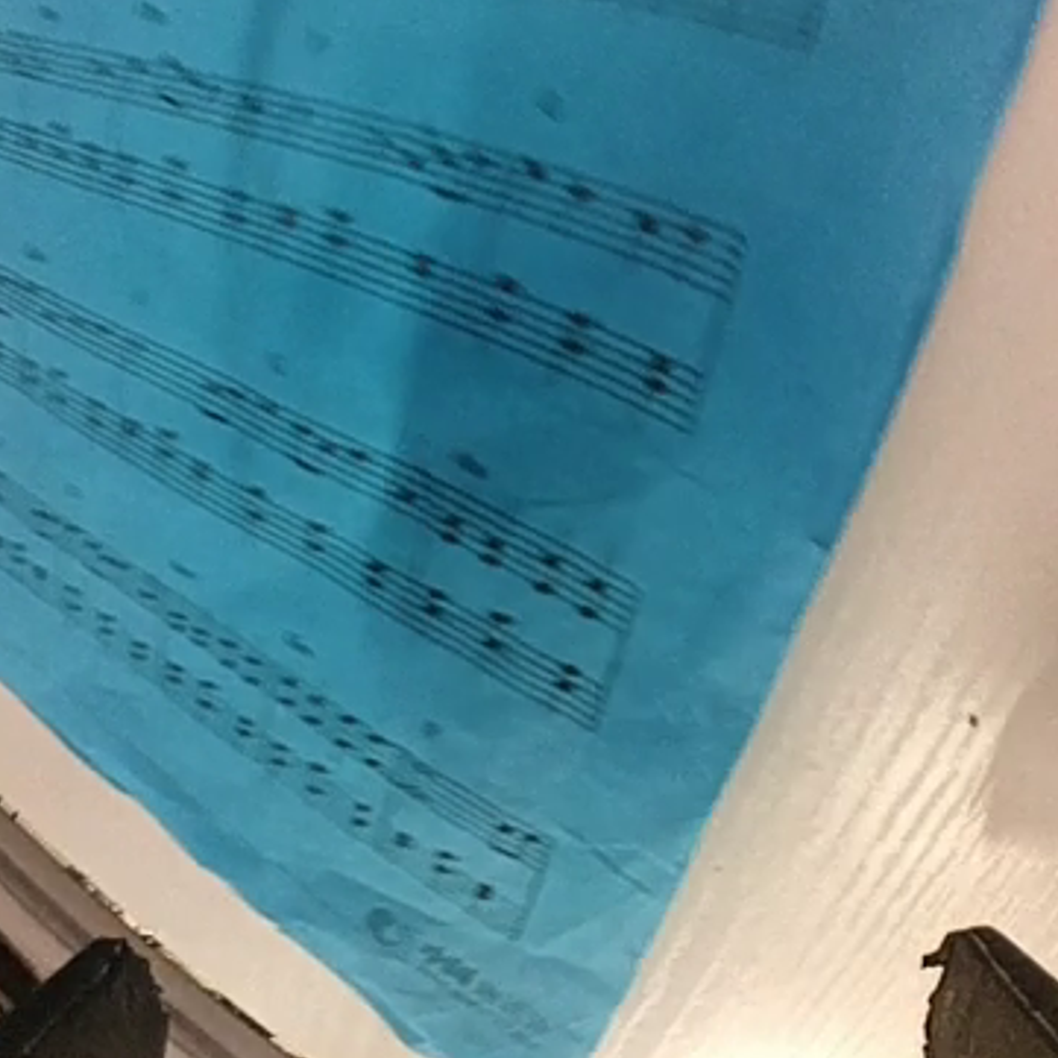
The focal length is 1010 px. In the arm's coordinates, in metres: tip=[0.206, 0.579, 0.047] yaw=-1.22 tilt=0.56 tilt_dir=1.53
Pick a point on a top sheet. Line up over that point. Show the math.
Top sheet: at (411, 203)
Where the gripper would land: (677, 841)
Gap right in the image ~ -0.034 m
Gap up in the image ~ 0.077 m
Image right, in the arm's axes = (cos(yaw), sin(yaw)) = (cos(-1.22), sin(-1.22)) = (0.344, -0.939)
Image up, in the arm's axes = (-sin(yaw), cos(yaw)) = (0.939, 0.344)
Move = gap right * image right + gap up * image up = -0.034 * (0.344, -0.939) + 0.077 * (0.939, 0.344) = (0.061, 0.058) m
Goal = tip + move = (0.206, 0.579) + (0.061, 0.058) = (0.267, 0.637) m
Length of the move = sqrt(0.061**2 + 0.058**2) = 0.084 m
Already lined up (within 0.02 m)? 0.084 >= 0.02, so no
